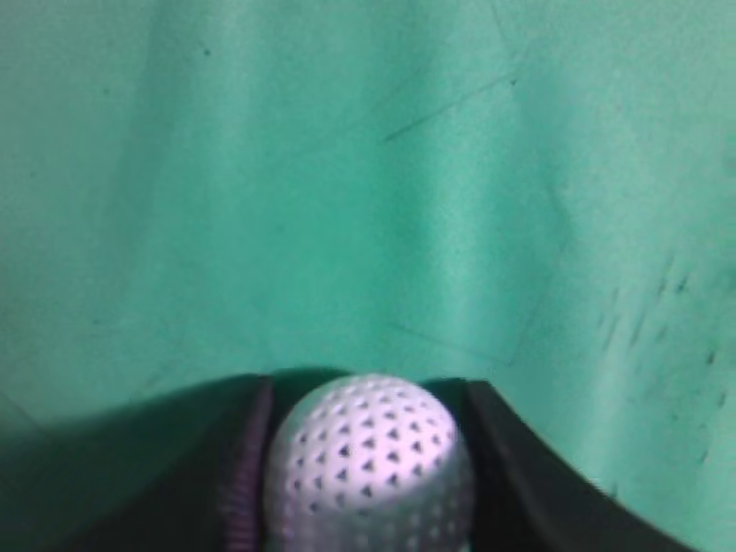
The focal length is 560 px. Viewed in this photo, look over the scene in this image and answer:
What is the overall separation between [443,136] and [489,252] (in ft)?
0.091

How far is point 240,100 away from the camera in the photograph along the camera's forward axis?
11.6cm

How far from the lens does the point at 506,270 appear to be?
0.420 ft

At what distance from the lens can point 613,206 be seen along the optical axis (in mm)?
129

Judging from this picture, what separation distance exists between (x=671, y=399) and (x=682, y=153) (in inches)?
2.27

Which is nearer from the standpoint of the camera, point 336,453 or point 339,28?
point 336,453

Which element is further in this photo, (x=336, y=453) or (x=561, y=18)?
(x=561, y=18)

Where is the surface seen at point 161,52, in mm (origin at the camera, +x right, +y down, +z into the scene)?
(-42, -41, 114)

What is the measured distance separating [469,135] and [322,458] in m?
0.072

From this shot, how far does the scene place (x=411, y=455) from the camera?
9.6 cm

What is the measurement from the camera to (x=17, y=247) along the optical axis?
0.119 metres

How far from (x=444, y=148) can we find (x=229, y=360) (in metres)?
0.066

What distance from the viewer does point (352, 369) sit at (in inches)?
4.94

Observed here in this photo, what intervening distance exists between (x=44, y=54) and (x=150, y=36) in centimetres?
2.1

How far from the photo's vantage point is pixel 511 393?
0.438 feet

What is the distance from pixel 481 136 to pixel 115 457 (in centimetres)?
10.7

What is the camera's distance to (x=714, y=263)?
13.1 centimetres

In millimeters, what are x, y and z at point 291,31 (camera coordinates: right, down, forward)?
(-16, -46, 115)

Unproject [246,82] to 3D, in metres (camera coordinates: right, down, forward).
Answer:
(-0.025, -0.035, 0.116)

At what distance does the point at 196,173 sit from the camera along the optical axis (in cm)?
11.8

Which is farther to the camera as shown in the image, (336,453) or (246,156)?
(246,156)
